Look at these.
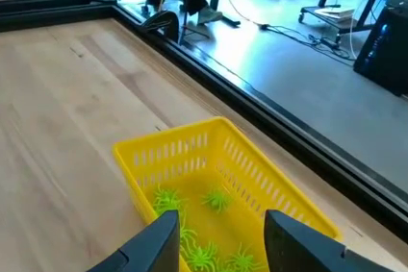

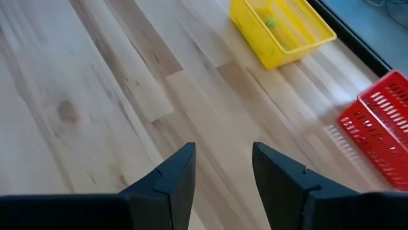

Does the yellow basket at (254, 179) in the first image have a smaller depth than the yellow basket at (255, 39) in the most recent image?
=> Yep
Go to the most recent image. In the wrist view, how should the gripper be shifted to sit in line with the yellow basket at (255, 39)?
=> Right 6.1 cm; up 5.2 cm
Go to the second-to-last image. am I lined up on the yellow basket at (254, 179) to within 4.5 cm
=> Nope
